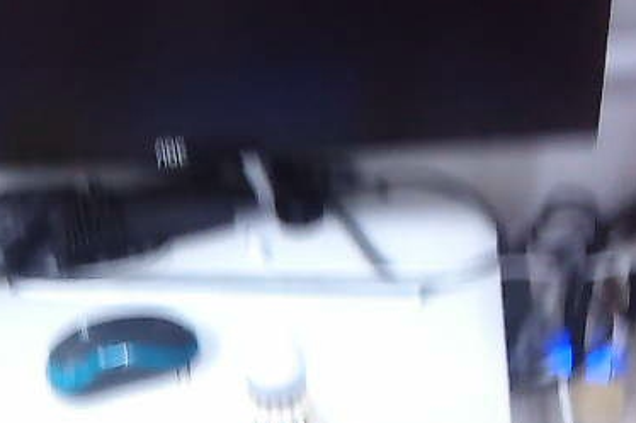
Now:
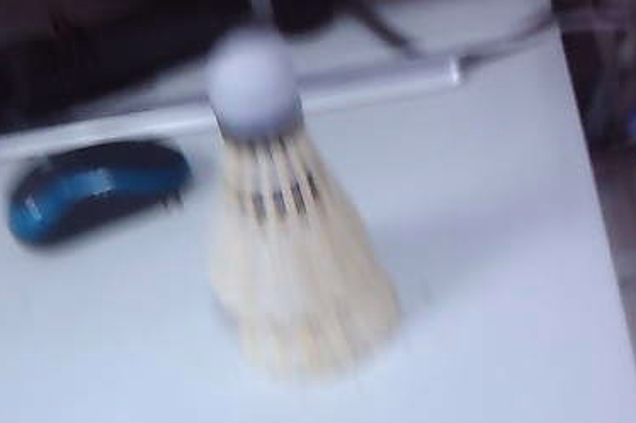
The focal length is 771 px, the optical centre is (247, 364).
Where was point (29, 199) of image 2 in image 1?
[67, 360]
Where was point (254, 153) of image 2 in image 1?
[269, 408]
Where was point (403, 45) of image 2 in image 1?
[378, 263]
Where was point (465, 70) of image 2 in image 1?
[424, 296]
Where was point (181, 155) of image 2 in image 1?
[193, 335]
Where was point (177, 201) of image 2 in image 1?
[188, 372]
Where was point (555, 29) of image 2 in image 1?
[497, 274]
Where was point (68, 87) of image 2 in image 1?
[98, 245]
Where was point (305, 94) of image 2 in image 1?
[297, 292]
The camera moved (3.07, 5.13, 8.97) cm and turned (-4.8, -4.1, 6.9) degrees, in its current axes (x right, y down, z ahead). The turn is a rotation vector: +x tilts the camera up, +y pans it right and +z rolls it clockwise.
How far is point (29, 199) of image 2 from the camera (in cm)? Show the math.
Match in image 1: (67, 360)
Lens distortion: small
With the camera's turn undone = (67, 360) rotated by (4.8, 4.1, -6.9) degrees = (121, 314)
Parallax in y = 314 − 199 = 115 px
Pixels from centre = 314 − 364 = -50 px
Depth = (focal length × move down − pixels from centre × move ahead) ÷ parallax = (771 × 5.13 − (-50) × 8.97) ÷ 115 = (3955.23 − (-448.5)) ÷ 115 = 4403.73 ÷ 115 = 38.3 cm
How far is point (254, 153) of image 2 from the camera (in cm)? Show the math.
Match in image 1: (269, 408)
Lens distortion: small
With the camera's turn undone = (269, 408) rotated by (4.8, 4.1, -6.9) degrees = (326, 337)
Parallax in y = 337 − 153 = 184 px
Pixels from centre = 337 − 364 = -27 px
Depth = (focal length × move down − pixels from centre × move ahead) ÷ parallax = (771 × 5.13 − (-27) × 8.97) ÷ 184 = (3955.23 − (-242.19)) ÷ 184 = 4197.42 ÷ 184 = 22.8 cm
